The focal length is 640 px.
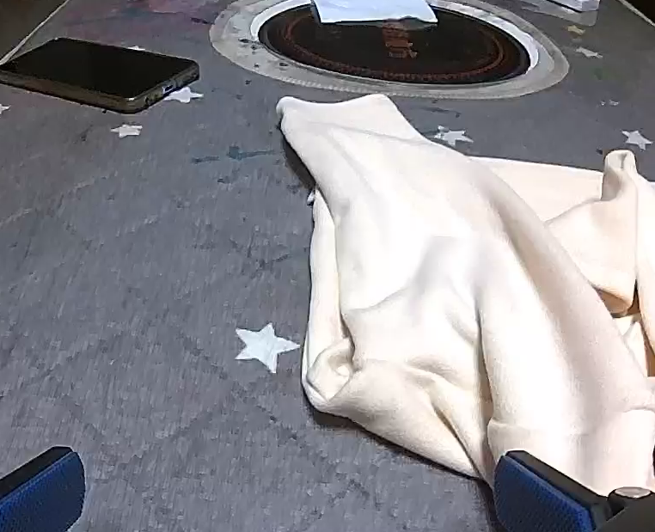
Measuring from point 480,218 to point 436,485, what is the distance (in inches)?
4.98

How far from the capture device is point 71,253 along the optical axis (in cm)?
28.2

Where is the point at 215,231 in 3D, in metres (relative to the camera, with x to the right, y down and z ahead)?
(-0.053, -0.016, 0.299)

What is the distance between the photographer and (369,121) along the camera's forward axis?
1.214 ft

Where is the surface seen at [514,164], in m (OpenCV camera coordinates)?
(0.106, -0.058, 0.349)

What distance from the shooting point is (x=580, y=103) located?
44.5 cm

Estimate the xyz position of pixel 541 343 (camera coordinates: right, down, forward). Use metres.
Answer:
(0.070, 0.024, 0.199)

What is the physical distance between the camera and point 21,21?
8.722ft

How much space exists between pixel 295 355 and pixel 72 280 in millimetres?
108

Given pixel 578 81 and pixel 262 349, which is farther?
pixel 578 81

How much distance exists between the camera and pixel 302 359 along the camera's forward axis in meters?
0.24

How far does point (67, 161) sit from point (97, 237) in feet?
0.28

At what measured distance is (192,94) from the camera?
422 mm

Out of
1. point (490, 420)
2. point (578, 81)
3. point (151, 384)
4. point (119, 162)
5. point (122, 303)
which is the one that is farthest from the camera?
point (578, 81)

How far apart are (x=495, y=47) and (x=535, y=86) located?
8.7 centimetres

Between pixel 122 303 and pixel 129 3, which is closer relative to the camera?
pixel 122 303

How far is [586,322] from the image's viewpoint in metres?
0.19

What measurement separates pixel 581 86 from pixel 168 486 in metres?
0.44

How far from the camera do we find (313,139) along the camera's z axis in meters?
0.33

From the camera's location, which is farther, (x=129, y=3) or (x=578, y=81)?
(x=129, y=3)

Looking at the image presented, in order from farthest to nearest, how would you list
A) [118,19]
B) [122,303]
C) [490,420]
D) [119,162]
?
[118,19] → [119,162] → [122,303] → [490,420]

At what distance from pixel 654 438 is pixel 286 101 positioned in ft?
0.93

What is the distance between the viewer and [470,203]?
0.29 m
